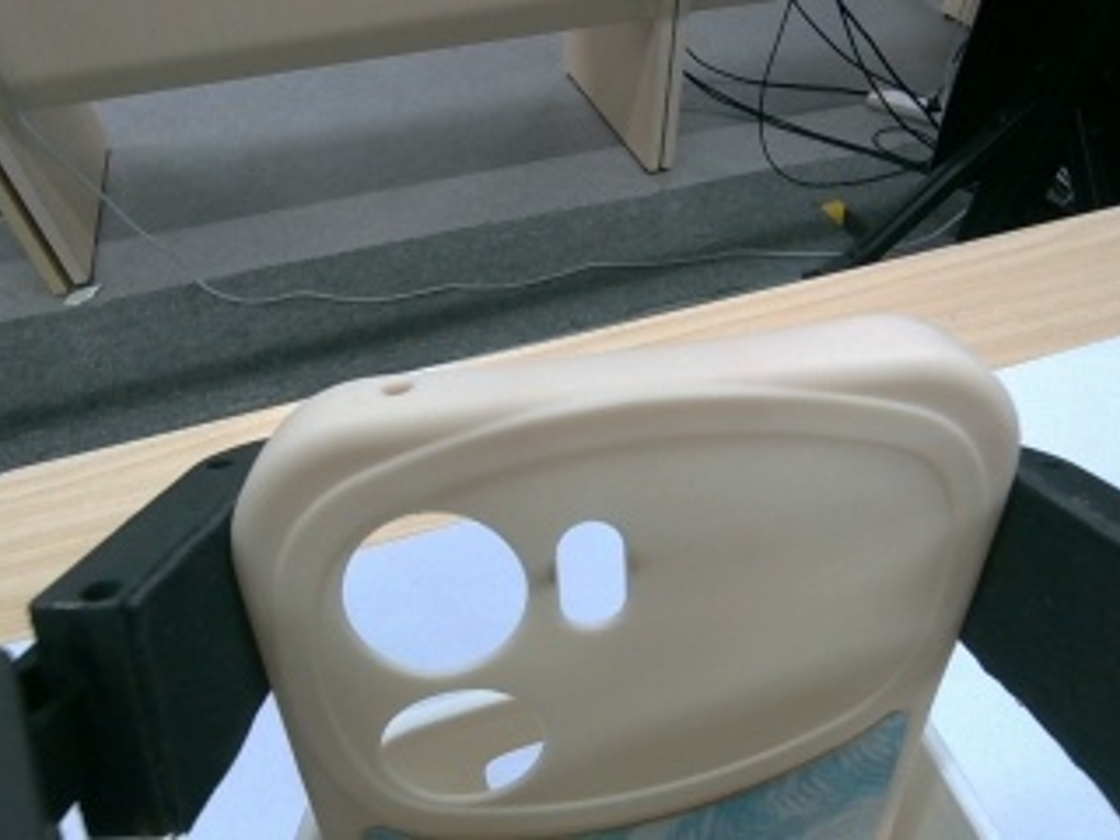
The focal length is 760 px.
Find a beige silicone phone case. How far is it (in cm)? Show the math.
Position in the image: (789, 460)
Opposite edges: (243, 581), (978, 576)
Size in pixels = sqrt((978 - 243)^2 + (581 - 576)^2) = 735 px
Physical size ≈ 8.0 cm
Depth = focal length * physical size / size in pixels = 760 * 8.0 / 735 = 8.3 cm
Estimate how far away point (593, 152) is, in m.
1.74
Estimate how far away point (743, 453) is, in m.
0.07
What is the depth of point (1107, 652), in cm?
7.3
